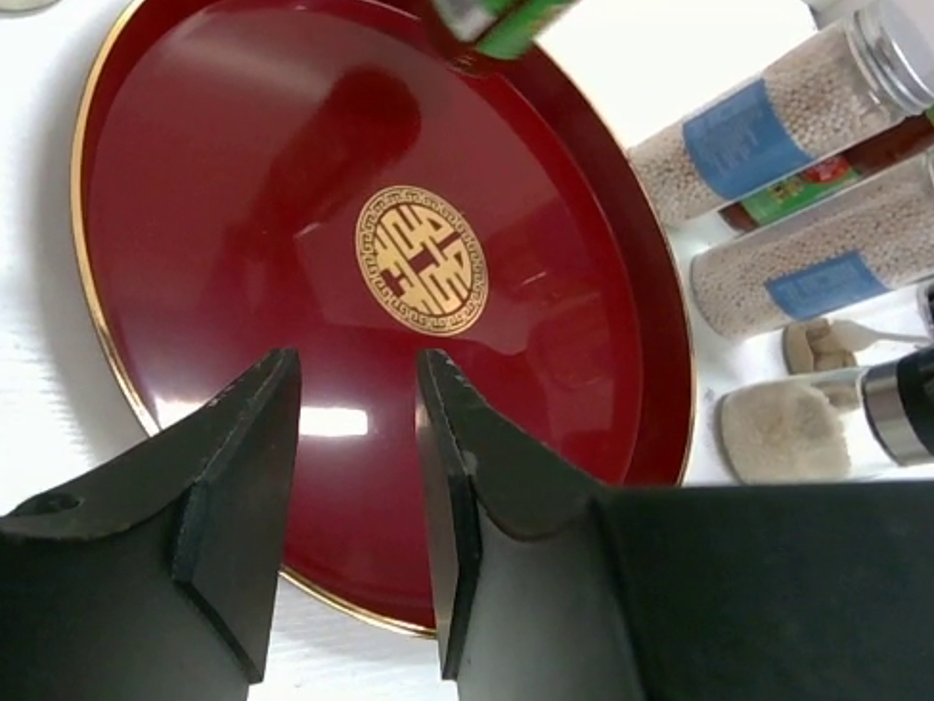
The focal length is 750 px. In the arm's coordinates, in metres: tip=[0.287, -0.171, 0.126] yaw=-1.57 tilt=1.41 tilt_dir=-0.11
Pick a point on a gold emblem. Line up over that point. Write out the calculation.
Gold emblem: pixel (420, 251)
Where the gripper would land: (161, 479)
Offset right in the image: about 0.098 m
Offset up in the image: about 0.111 m
Image right, in the arm's axes = (cos(yaw), sin(yaw)) = (cos(-1.57), sin(-1.57)) = (0.001, -1.000)
Image up, in the arm's axes = (-sin(yaw), cos(yaw)) = (1.000, 0.001)
Move = offset right * image right + offset up * image up = 0.098 * (0.001, -1.000) + 0.111 * (1.000, 0.001) = (0.111, -0.098) m
New position = tip + move = (0.287, -0.171) + (0.111, -0.098) = (0.398, -0.269) m
Length of the move = sqrt(0.111^2 + (-0.098)^2) = 0.148 m
Lined up to begin with (within 0.02 m)? 0.148 >= 0.02, so no
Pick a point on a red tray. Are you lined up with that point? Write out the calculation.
Red tray: pixel (291, 180)
Where the gripper would land: (161, 479)
Offset right in the image: about 0.035 m
Offset up in the image: about 0.123 m
Image right, in the arm's axes = (cos(yaw), sin(yaw)) = (cos(-1.57), sin(-1.57)) = (0.001, -1.000)
Image up, in the arm's axes = (-sin(yaw), cos(yaw)) = (1.000, 0.001)
Move = offset right * image right + offset up * image up = 0.035 * (0.001, -1.000) + 0.123 * (1.000, 0.001) = (0.123, -0.035) m
New position = tip + move = (0.287, -0.171) + (0.123, -0.035) = (0.410, -0.206) m
Length of the move = sqrt(0.123^2 + (-0.035)^2) = 0.128 m
Lined up (within 0.02 m)? 0.128 >= 0.02, so no
